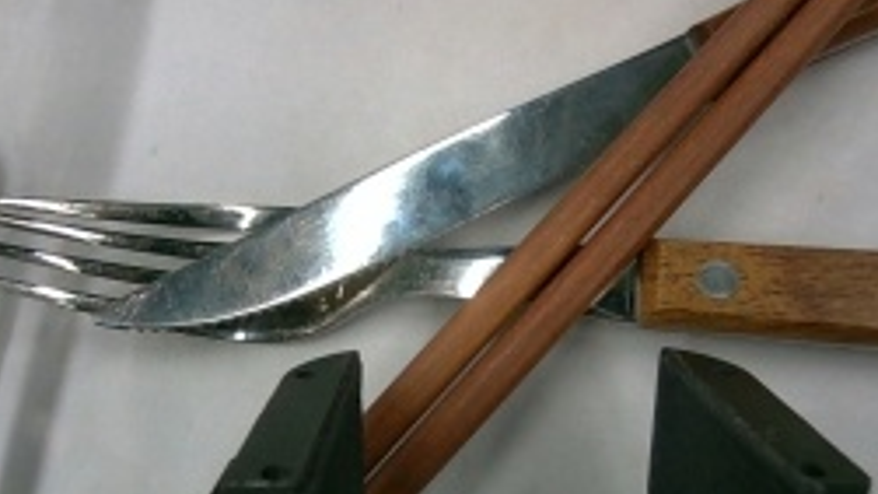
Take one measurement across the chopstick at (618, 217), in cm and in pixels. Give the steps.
True span: about 1.2 cm
Endpoints: (582, 184), (644, 241)
Apparent span = sqrt((644 - 582)^2 + (241 - 184)^2) = 84 px
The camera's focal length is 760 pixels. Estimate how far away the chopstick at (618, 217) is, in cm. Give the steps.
Depth = focal length * true span / apparent span = 760 * 1.2 / 84 = 10.9 cm
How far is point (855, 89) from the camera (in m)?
0.125
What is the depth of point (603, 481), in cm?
12.0
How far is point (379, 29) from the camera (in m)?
0.138
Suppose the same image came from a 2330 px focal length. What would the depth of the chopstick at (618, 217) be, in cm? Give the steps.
Depth = focal length * true span / apparent span = 2330 * 1.2 / 84 = 33.3 cm
